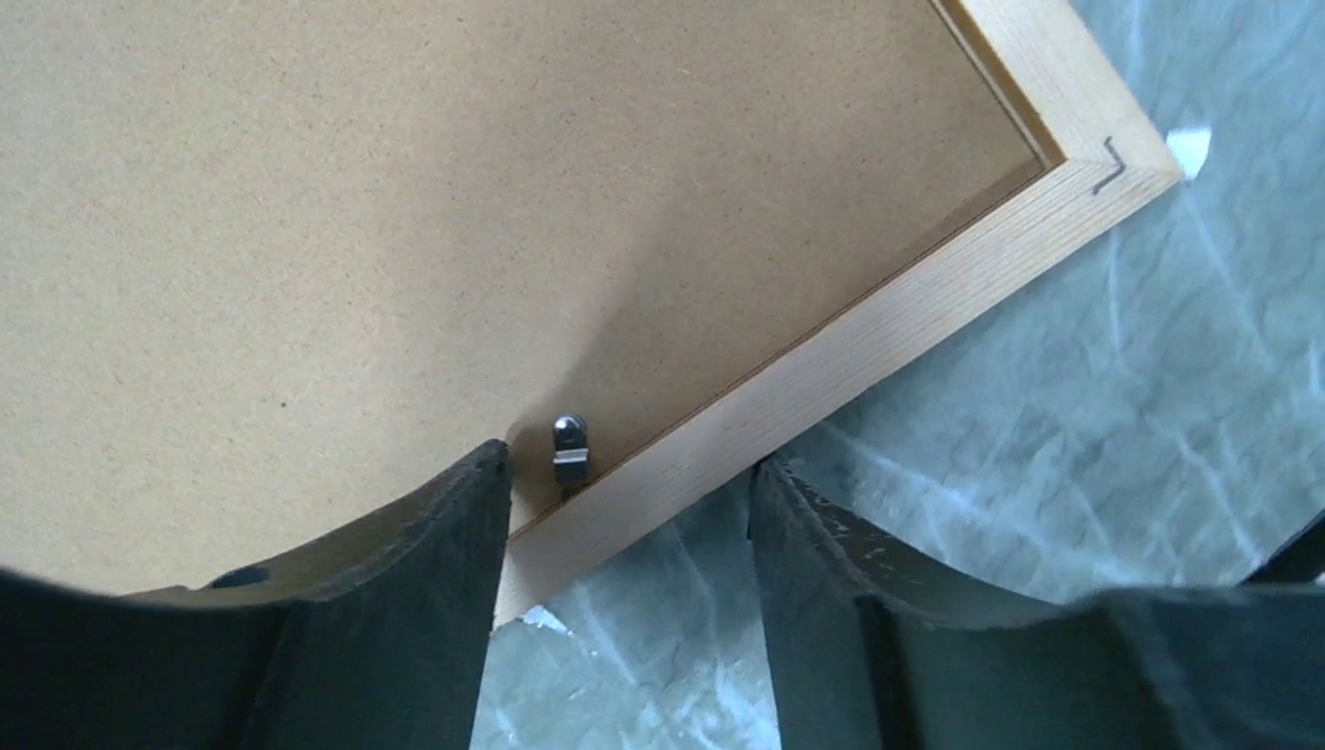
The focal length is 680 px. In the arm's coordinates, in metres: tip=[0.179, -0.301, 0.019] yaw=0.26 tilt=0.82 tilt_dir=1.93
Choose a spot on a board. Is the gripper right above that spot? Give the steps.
Board: pixel (402, 225)
Spot straight below the gripper: (632, 458)
Gap right in the picture ~ -0.052 m
Gap up in the picture ~ 0.051 m
Picture right, in the arm's axes = (cos(yaw), sin(yaw)) = (cos(0.26), sin(0.26)) = (0.966, 0.257)
Picture up, in the arm's axes = (-sin(yaw), cos(yaw)) = (-0.257, 0.966)
Move = gap right * picture right + gap up * picture up = -0.052 * (0.966, 0.257) + 0.051 * (-0.257, 0.966) = (-0.063, 0.036) m
New position = tip + move = (0.179, -0.301) + (-0.063, 0.036) = (0.116, -0.265) m
Length of the move = sqrt((-0.063)**2 + 0.036**2) = 0.073 m
Lined up (within 0.02 m)? 0.073 >= 0.02, so no
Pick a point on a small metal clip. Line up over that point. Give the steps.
Small metal clip: pixel (567, 428)
Spot straight below the gripper: (632, 458)
Gap right in the picture ~ -0.015 m
Gap up in the picture ~ 0.007 m
Picture right, in the arm's axes = (cos(yaw), sin(yaw)) = (cos(0.26), sin(0.26)) = (0.966, 0.257)
Picture up, in the arm's axes = (-sin(yaw), cos(yaw)) = (-0.257, 0.966)
Move = gap right * picture right + gap up * picture up = -0.015 * (0.966, 0.257) + 0.007 * (-0.257, 0.966) = (-0.016, 0.003) m
New position = tip + move = (0.179, -0.301) + (-0.016, 0.003) = (0.163, -0.298) m
Length of the move = sqrt((-0.016)**2 + 0.003**2) = 0.016 m
Lined up to begin with (within 0.02 m)? 0.016 < 0.02, so yes
